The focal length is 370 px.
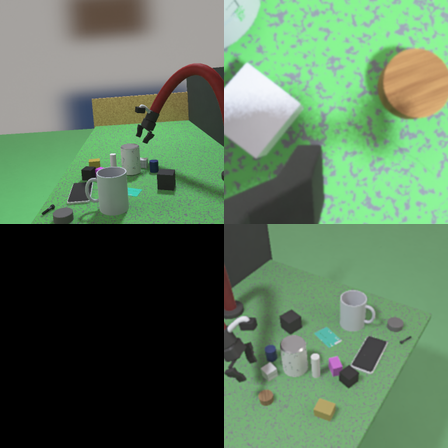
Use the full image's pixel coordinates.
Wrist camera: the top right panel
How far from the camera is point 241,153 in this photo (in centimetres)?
21.8

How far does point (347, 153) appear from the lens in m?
0.22

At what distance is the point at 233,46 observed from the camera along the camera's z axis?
221 millimetres

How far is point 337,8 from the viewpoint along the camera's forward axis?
22.5 centimetres

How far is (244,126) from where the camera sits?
0.19 metres

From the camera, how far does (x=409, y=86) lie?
20.1 centimetres

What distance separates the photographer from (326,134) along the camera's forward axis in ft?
0.72
